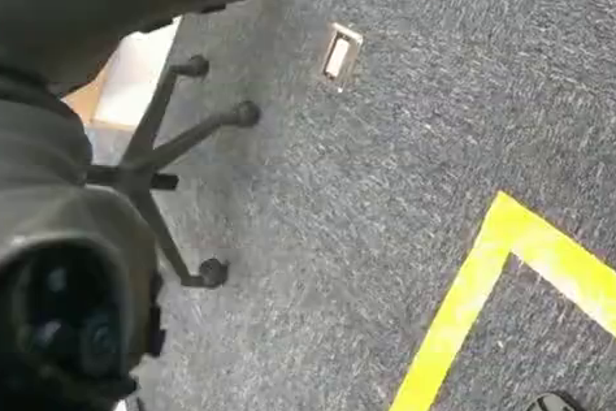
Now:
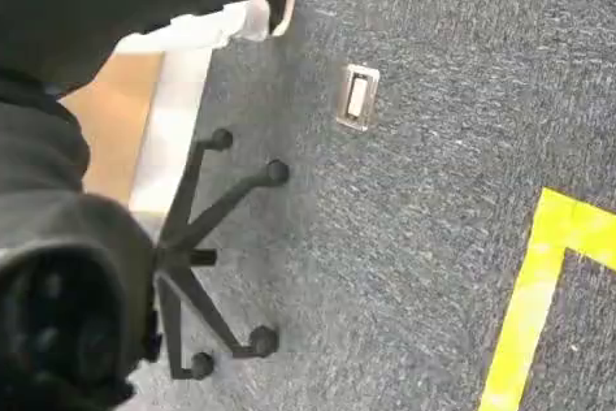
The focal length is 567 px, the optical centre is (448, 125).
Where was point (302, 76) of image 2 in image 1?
[286, 21]
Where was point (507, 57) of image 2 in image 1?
[488, 55]
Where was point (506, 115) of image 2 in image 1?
[477, 111]
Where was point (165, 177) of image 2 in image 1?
[135, 94]
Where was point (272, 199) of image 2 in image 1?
[239, 138]
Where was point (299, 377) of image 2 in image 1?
[242, 313]
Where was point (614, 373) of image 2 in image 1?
[531, 374]
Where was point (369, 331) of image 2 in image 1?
[315, 285]
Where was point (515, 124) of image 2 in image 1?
[484, 122]
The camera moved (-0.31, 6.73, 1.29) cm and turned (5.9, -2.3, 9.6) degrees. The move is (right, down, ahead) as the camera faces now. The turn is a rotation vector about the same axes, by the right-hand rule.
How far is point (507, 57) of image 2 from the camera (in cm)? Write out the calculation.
Same point in image 1: (488, 55)
Lens distortion: small
With the camera's turn undone = (488, 55) rotated by (-5.9, 2.3, -9.6) degrees = (503, 106)
Shift in y = 106 - 57 = 49 px
Pixels from centre = 106 - 125 = -19 px
Depth = (focal length * move down - pixels from centre * move ahead) / shift = (567 * 6.73 - (-19) * 1.29) / 49 = (3815.91 - (-24.51)) / 49 = 3840.42 / 49 = 78.4 cm
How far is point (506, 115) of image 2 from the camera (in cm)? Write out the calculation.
Same point in image 1: (477, 111)
Lens distortion: small
With the camera's turn undone = (477, 111) rotated by (-5.9, 2.3, -9.6) degrees = (502, 163)
Shift in y = 163 - 115 = 48 px
Pixels from centre = 163 - 125 = 38 px
Depth = (focal length * move down - pixels from centre * move ahead) / shift = (567 * 6.73 - 38 * 1.29) / 48 = (3815.91 - 49.02) / 48 = 3766.89 / 48 = 78.5 cm
